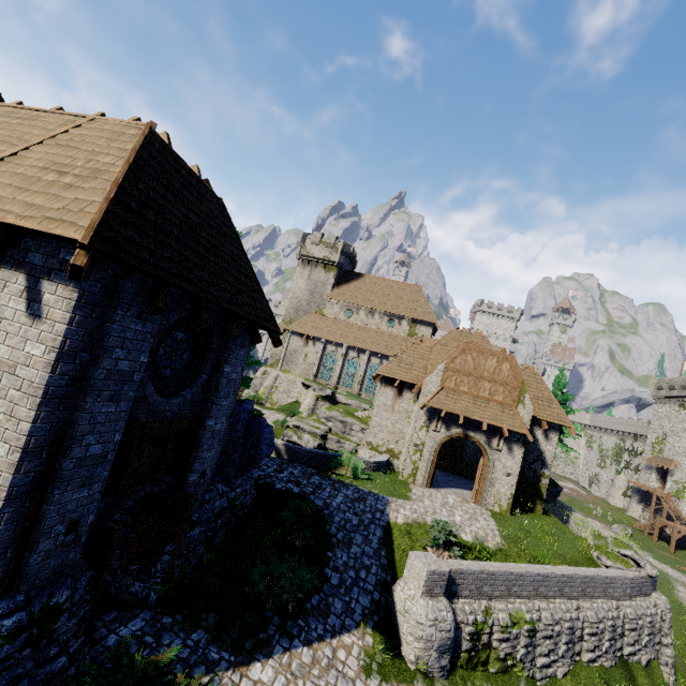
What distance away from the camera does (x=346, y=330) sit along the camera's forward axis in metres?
45.2

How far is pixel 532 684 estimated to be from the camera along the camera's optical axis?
12094mm

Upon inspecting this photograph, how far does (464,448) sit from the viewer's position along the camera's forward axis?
29.9 m

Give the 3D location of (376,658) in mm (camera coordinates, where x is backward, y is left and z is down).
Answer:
(-9578, -943, 8815)

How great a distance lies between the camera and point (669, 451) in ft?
168

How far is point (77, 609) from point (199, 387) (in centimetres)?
461

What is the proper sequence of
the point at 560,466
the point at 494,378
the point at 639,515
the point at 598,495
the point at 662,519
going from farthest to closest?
the point at 560,466, the point at 598,495, the point at 639,515, the point at 662,519, the point at 494,378

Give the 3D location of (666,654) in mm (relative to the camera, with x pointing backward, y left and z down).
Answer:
(-16000, -15075, 14525)

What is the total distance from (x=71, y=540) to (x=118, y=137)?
7.53 m

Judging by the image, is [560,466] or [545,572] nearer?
[545,572]

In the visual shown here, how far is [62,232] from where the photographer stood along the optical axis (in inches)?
181

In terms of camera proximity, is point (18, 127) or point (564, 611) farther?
point (564, 611)

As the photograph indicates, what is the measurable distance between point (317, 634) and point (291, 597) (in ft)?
3.80

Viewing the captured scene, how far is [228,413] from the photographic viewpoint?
396 inches

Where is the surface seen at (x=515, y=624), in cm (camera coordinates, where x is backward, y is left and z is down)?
(-1211, -607, 993)

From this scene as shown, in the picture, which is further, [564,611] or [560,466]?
[560,466]

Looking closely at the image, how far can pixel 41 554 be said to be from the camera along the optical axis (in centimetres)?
540

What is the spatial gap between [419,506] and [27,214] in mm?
17522

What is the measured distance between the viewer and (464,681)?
10.8 meters

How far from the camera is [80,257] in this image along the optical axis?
4.43m

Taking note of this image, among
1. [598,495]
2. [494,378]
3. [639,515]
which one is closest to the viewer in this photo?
[494,378]

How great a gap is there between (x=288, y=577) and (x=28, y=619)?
19.7 ft

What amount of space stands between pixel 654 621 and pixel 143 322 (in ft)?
79.5
